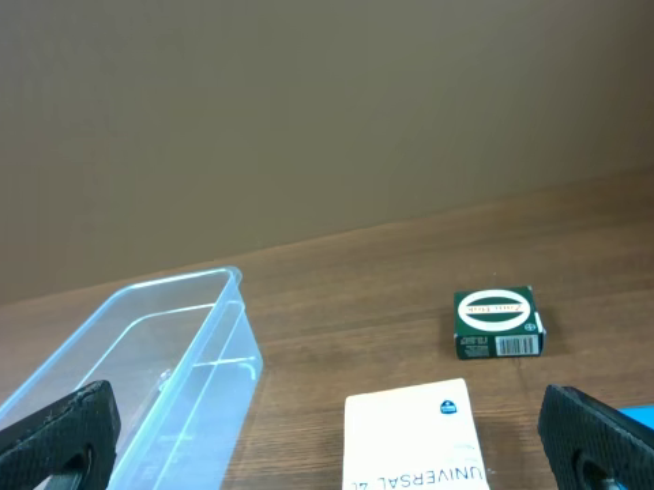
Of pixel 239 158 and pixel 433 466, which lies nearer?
pixel 433 466

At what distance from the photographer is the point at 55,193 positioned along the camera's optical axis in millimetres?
657

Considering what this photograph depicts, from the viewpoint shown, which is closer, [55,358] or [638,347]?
[638,347]

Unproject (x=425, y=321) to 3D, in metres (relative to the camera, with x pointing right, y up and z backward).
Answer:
(0.093, -0.072, -0.412)

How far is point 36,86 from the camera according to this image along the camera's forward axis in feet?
1.913

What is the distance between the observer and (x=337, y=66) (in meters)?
0.533

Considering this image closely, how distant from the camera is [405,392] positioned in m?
0.289

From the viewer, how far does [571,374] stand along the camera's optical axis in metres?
0.312

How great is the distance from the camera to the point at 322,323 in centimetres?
45.7

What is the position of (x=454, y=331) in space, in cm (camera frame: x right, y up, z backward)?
(11.4, -7.7, -38.9)

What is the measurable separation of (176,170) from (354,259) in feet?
0.916

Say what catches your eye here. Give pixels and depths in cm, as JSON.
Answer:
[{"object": "green box", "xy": [496, 323], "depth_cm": 34.7}, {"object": "white box", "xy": [413, 438], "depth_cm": 25.4}]

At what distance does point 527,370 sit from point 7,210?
2.426ft

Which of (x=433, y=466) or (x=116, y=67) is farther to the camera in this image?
(x=116, y=67)

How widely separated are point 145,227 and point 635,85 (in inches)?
26.66

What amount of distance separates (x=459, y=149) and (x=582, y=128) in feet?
0.494

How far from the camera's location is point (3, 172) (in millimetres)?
648

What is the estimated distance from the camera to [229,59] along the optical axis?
542 millimetres
